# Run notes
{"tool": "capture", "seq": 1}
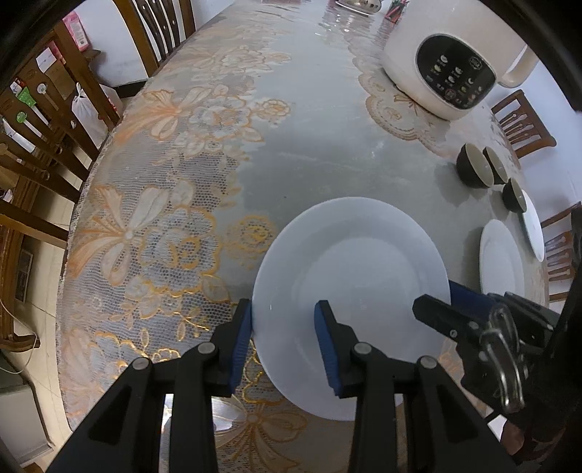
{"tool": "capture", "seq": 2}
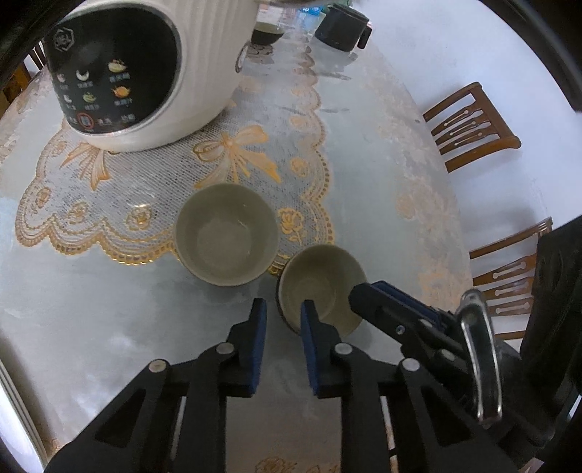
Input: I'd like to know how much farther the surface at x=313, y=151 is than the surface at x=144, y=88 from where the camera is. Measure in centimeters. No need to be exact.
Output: about 12 centimeters
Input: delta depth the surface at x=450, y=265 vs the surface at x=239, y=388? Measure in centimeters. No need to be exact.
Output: about 17 centimeters
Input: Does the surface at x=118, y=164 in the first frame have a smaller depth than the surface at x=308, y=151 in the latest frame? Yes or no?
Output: yes
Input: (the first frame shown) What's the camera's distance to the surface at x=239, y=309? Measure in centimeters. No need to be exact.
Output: about 11 centimeters
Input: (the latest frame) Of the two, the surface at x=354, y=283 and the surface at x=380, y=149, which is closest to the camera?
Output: the surface at x=354, y=283
